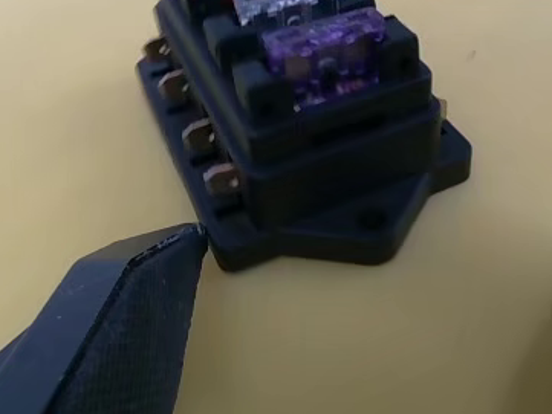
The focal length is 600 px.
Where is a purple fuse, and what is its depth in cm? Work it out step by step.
Pixel: (326, 55)
Edges: (272, 72), (377, 46)
Size in pixels = sqrt((377 - 272)^2 + (72 - 46)^2) = 108 px
Actual size: about 1.8 cm
Distance = focal length * actual size / size in pixels = 600 * 1.8 / 108 = 10.0 cm
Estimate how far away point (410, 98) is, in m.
0.10
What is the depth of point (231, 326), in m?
0.10
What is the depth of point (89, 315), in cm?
6.5
